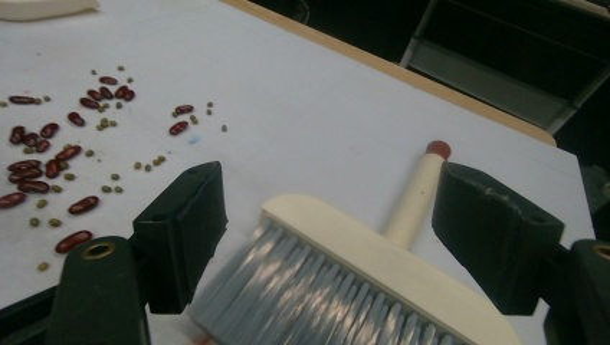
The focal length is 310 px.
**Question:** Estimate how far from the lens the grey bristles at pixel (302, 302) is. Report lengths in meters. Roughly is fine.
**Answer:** 0.17 m

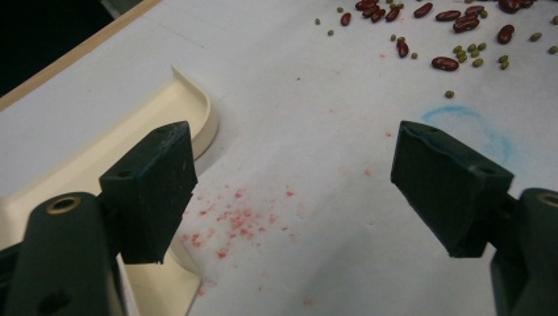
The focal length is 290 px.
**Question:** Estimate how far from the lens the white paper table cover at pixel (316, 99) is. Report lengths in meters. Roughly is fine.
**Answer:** 0.20 m

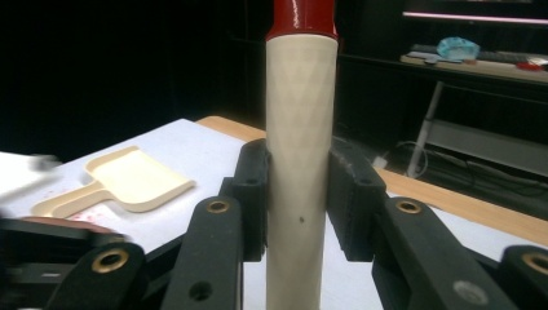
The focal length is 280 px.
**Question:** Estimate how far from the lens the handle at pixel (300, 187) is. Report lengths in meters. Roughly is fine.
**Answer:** 0.09 m

